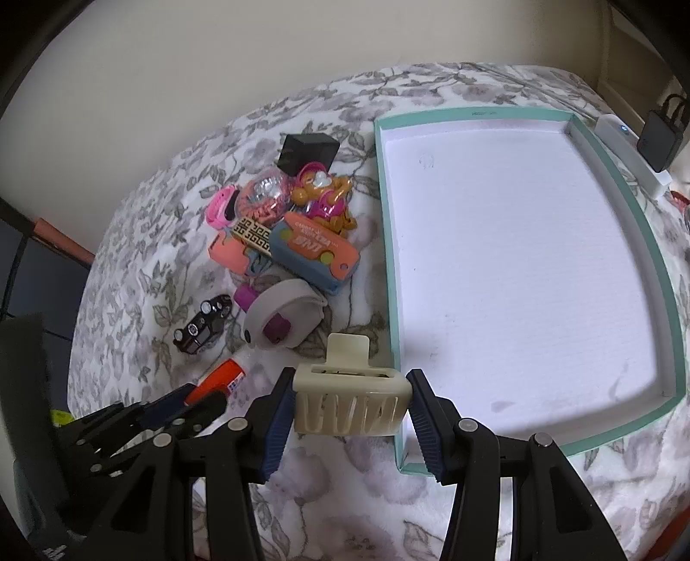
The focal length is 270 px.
How much farther into the scene does pixel (320,275) lie than pixel (501,300)? Answer in a sentence.
Along the optical axis, pixel (320,275) lies beyond pixel (501,300) by 2.9 centimeters.
How much farther into the scene does pixel (466,341) lie than pixel (488,447)? Answer in a sentence.
Along the optical axis, pixel (466,341) lies beyond pixel (488,447) by 9.5 centimeters.
How much farther into the scene does pixel (286,178) lie than pixel (556,438)? Answer in a sentence.
Along the optical axis, pixel (286,178) lies beyond pixel (556,438) by 11.9 centimeters.
please estimate depth for pixel (485,318)
Answer in a sentence.
The scene depth at pixel (485,318) is 15.8 centimeters.
